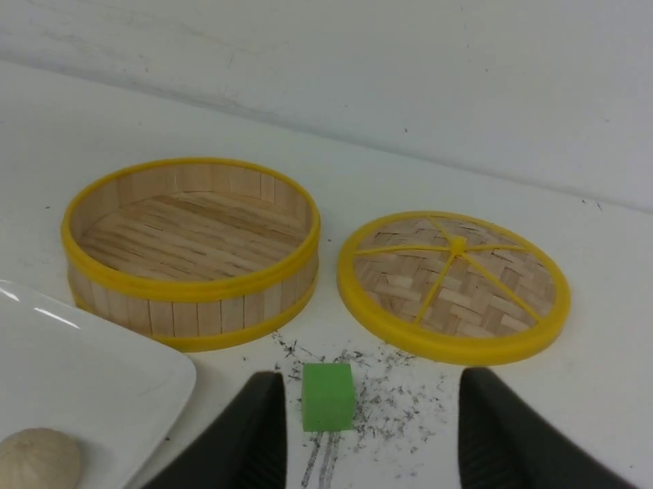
- distance from the spot at x=472, y=256 to the spot at x=553, y=91 (metres): 0.265
- the spot at x=513, y=432 to the spot at x=101, y=413 straight line (metres): 0.409
- camera depth of the spot at x=367, y=265 (metres): 0.581
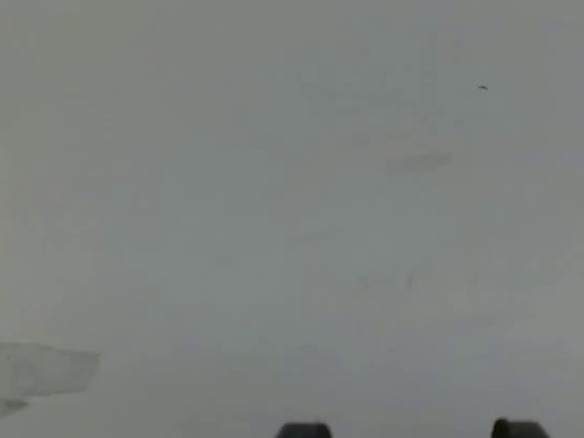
- distance from the spot at x=502, y=119 to the spot at x=347, y=355 (metres): 0.122
- the spot at x=390, y=259 to the spot at x=251, y=34 straight line (metres): 0.143
- camera depth of the spot at x=390, y=259 (metres): 0.297
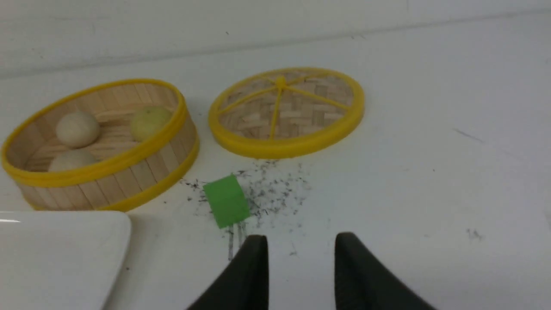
- distance from the spot at x=369, y=222 to the spot at x=346, y=250 (metres): 0.285
- the spot at x=535, y=59 to the spot at x=425, y=68 straight line (metres): 0.152
- camera depth of the spot at x=535, y=59 (metres): 0.570
